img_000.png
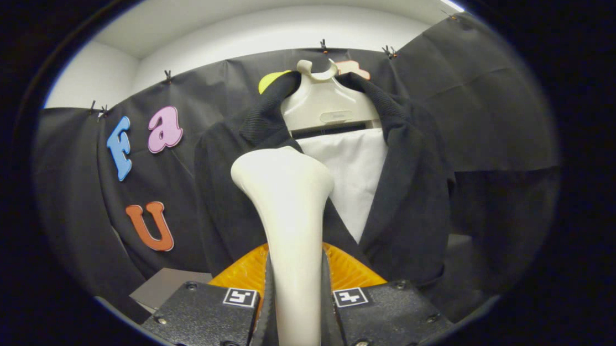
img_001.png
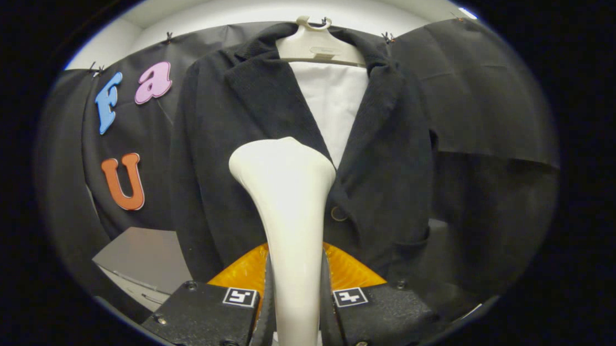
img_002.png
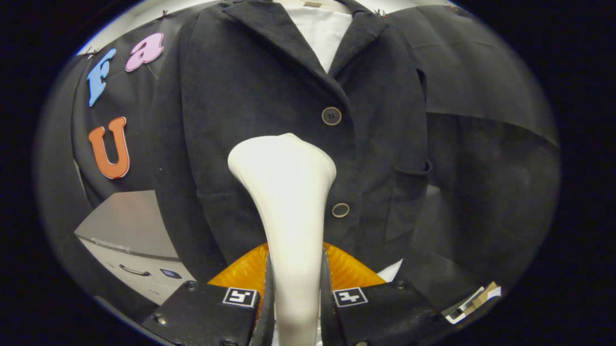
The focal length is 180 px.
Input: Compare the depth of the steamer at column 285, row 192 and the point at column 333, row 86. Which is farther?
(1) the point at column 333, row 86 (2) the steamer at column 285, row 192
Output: 1
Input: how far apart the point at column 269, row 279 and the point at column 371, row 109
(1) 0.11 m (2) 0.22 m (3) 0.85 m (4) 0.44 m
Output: 2
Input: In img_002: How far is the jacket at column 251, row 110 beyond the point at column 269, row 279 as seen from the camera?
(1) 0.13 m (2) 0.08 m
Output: 2
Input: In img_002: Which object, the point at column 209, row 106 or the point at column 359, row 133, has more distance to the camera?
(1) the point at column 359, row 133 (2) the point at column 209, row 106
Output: 1
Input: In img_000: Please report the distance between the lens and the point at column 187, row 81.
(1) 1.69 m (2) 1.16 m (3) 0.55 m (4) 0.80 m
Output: 3
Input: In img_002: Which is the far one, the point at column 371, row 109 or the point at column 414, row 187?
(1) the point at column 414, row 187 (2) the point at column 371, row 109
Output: 1
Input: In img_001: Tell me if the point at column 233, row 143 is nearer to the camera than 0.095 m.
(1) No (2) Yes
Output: 1
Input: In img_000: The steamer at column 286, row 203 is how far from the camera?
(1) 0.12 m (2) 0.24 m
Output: 1
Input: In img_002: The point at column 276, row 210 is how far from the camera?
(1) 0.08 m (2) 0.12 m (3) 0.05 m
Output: 2
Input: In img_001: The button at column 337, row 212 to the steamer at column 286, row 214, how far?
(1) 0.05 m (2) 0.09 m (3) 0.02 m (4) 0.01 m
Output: 2
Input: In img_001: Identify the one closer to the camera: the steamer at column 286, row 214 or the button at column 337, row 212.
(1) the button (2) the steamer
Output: 2
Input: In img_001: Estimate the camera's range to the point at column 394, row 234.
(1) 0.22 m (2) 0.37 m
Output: 1
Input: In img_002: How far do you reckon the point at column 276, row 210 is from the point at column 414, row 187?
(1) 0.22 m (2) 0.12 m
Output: 1
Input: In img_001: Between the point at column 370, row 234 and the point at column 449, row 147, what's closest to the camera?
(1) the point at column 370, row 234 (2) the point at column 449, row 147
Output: 1
